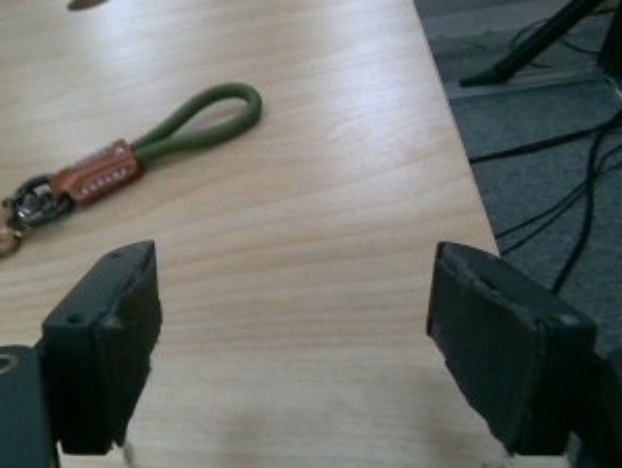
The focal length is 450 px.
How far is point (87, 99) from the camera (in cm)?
26.7
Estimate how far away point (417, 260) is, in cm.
14.4
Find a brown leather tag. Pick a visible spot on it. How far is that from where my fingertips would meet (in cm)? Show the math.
Where the fingertips would meet: pixel (294, 273), depth ≈ 11.2 cm
Brown leather tag: pixel (106, 170), depth ≈ 19.8 cm
Forward = object depth - fingertip depth = 19.8 - 11.2 = 8.6 cm
Right of the fingertips ≈ -7.6 cm
Down from the fingertips ≈ -4.0 cm
Total distance = √(forward² + right² + down²) = √(8.6² + (-7.6)² + (-4.0)²) = 12.2 cm
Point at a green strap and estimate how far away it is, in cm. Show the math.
Location: (157, 143)
Opposite edges: (135, 156), (258, 94)
Apparent size = √((258 - 135)² + (156 - 94)²) = 138 px
Physical size ≈ 6.6 cm
Depth = focal length · physical size / apparent size = 450 · 6.6 / 138 = 21.5 cm
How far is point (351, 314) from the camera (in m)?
0.137
